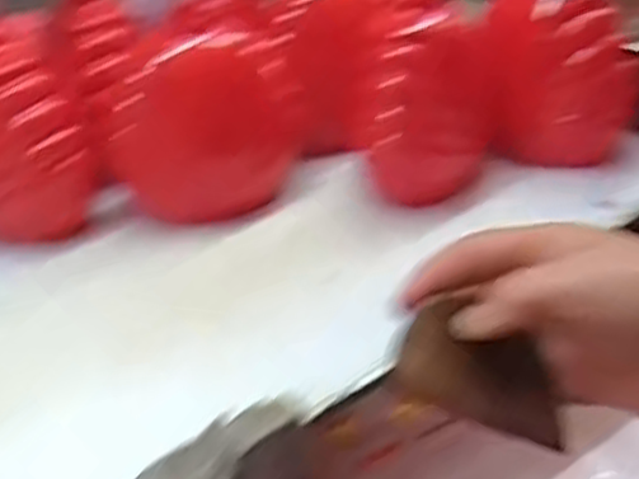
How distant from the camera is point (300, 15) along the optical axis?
0.697m

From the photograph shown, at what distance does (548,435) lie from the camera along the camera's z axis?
388mm

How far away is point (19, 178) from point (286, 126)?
0.186 meters

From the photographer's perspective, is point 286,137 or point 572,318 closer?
point 572,318

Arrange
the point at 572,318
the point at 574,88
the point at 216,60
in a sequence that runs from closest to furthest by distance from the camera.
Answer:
the point at 572,318 → the point at 216,60 → the point at 574,88

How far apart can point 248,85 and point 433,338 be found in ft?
1.046

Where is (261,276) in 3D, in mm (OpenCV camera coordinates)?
(-37, 23, 592)

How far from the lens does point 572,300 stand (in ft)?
1.169

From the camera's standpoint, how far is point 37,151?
609mm

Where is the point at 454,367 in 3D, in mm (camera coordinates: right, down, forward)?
(55, 53, 380)

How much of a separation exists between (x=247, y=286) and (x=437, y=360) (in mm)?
233

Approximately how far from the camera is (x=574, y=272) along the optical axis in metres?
0.356

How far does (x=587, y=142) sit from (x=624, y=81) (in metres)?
0.055

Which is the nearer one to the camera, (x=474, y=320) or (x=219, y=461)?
(x=474, y=320)

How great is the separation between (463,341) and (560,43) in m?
0.364

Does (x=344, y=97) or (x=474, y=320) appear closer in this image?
(x=474, y=320)

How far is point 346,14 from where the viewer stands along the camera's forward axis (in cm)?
69.4

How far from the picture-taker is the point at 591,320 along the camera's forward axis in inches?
14.04

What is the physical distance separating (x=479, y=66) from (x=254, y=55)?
15.6 centimetres

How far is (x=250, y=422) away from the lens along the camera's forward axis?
44.3 centimetres

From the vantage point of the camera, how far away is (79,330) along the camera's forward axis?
577mm

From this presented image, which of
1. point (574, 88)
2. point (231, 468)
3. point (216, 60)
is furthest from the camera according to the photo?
point (574, 88)

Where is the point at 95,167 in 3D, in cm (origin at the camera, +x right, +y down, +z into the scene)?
(-15.2, -4.9, 64.3)
